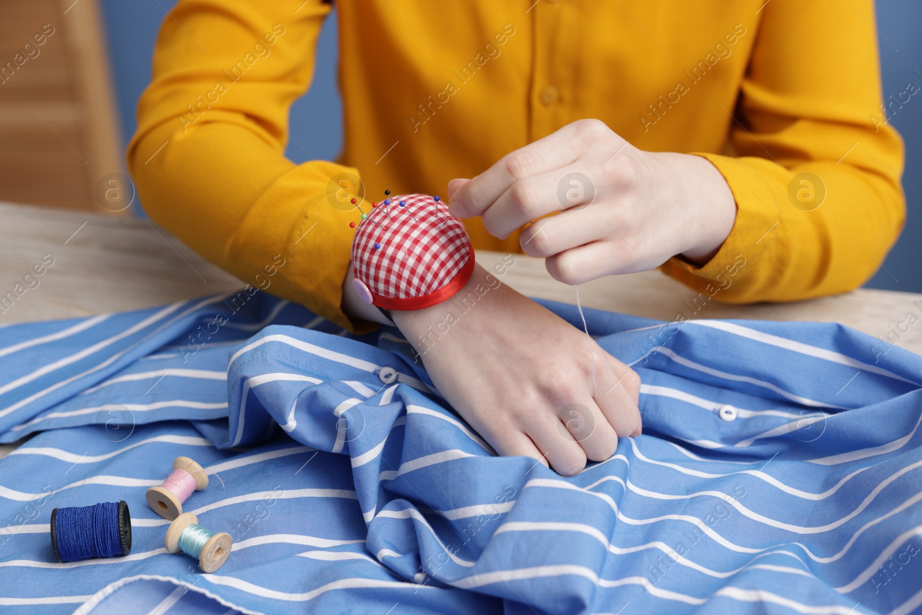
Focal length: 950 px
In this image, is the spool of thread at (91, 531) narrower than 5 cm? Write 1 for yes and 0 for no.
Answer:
1
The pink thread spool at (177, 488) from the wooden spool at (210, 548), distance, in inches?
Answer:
Approx. 2 in.
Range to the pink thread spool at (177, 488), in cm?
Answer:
Approx. 43 cm.
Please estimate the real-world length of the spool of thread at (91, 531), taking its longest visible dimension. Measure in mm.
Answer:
Approx. 34 mm.
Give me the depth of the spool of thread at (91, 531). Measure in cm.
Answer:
Approx. 41 cm.
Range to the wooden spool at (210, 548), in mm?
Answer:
Approx. 393 mm.
